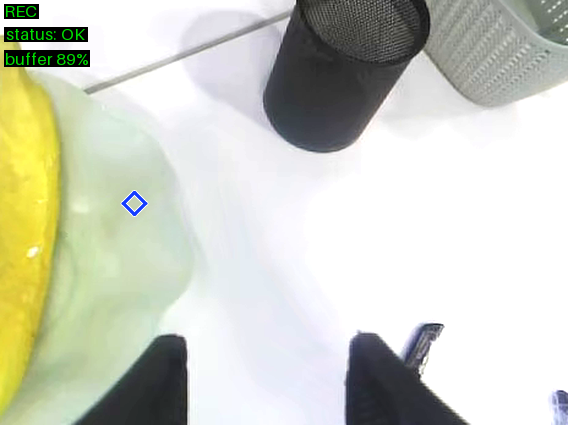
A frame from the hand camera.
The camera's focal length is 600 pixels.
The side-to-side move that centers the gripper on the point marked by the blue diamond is 0.076 m to the left.
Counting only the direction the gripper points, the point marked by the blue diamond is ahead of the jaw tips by 0.235 m.
